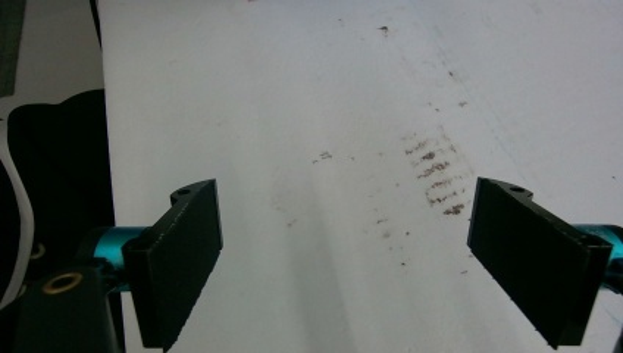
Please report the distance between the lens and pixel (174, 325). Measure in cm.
Looks like 7.2 cm.
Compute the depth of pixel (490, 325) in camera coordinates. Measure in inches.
Close to 8.0 in.
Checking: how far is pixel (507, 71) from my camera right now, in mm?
Around 278 mm.
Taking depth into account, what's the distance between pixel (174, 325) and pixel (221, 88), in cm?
23.3 cm
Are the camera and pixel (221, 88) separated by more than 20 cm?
Yes
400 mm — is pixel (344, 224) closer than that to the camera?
Yes
